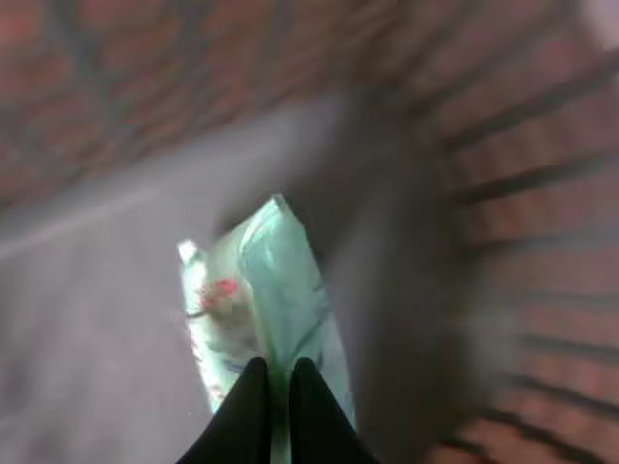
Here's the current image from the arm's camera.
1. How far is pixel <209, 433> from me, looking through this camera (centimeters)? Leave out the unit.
6.1
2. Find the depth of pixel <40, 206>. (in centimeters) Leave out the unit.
21.5
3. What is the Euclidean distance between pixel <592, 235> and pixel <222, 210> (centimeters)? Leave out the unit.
19.5
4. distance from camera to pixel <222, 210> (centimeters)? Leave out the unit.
25.0
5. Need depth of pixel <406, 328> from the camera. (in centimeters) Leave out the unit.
27.6
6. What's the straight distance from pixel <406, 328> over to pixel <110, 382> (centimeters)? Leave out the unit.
18.2
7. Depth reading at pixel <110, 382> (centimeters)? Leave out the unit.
22.4
